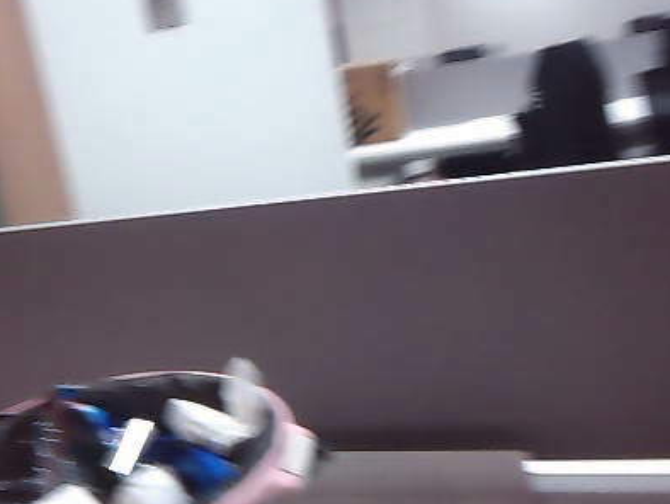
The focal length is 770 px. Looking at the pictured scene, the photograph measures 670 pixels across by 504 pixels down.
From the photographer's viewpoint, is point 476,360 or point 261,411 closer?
point 261,411

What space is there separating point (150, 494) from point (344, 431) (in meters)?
0.457

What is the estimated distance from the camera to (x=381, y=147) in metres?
3.747

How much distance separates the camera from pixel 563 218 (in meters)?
0.810

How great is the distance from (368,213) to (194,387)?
314 millimetres

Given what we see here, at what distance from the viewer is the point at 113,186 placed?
90.00 inches

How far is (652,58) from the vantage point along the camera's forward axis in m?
3.389

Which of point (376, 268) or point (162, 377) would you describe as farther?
point (376, 268)

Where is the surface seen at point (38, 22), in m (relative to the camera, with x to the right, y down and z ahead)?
(-0.834, -0.643, 2.104)

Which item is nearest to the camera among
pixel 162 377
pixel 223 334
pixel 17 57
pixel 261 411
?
pixel 261 411

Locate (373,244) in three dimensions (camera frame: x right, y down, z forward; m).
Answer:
(0.042, -0.008, 0.848)

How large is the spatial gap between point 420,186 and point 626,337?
0.866ft

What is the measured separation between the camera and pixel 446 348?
0.870 metres

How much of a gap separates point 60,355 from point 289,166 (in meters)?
1.716

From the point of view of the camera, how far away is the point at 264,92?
8.259ft

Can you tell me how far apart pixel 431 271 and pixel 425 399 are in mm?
152

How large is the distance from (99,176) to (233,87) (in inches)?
20.60

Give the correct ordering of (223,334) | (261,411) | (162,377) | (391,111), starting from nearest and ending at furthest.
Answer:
(261,411)
(162,377)
(223,334)
(391,111)

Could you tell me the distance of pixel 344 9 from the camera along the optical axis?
5.336 m

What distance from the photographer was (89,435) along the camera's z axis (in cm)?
54.0

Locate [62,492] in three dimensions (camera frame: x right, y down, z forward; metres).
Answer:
(-0.173, 0.153, 0.489)

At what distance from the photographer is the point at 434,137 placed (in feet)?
11.840
